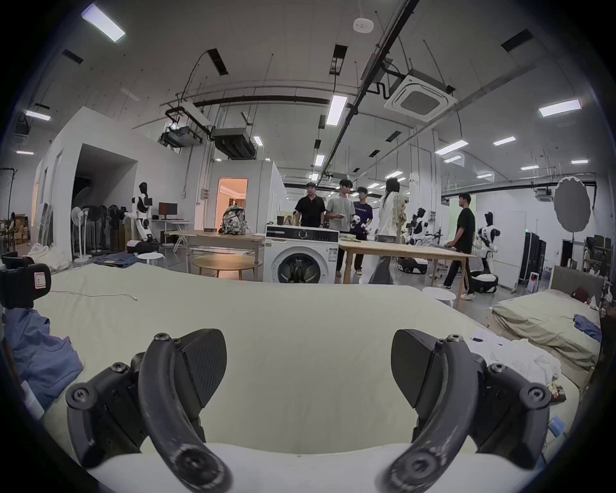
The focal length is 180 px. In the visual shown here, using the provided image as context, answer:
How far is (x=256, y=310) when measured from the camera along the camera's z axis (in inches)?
23.31

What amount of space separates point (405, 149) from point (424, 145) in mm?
1026

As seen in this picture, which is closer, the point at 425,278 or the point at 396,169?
the point at 425,278

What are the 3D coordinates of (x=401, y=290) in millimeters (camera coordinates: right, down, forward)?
(506, 238, 887)

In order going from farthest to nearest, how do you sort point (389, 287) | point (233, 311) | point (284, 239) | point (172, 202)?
point (172, 202), point (284, 239), point (389, 287), point (233, 311)

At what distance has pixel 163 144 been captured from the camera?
13.300 ft

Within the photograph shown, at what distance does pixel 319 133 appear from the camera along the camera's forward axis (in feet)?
23.569

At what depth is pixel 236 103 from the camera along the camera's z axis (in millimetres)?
4764

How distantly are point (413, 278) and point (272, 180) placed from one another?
5.685 meters

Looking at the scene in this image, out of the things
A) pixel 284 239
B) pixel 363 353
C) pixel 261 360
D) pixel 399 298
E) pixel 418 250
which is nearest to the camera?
pixel 261 360

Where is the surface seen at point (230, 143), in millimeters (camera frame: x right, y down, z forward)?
(-2363, -3116, 4660)

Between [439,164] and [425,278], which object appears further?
[439,164]

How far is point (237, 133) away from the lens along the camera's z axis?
14.262 ft

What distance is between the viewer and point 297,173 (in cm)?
863.2

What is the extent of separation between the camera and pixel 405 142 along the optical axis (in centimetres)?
522.1

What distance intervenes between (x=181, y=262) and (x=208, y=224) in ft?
10.684

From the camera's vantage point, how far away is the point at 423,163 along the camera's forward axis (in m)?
5.435

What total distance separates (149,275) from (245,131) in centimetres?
527.6

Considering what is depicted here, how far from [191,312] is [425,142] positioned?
26.392 ft

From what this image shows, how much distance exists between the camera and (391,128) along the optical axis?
19.040 feet

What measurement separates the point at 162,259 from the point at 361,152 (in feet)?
30.761

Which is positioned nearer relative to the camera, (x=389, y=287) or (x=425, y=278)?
(x=389, y=287)

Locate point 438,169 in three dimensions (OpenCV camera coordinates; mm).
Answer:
(4926, -2912, 5367)
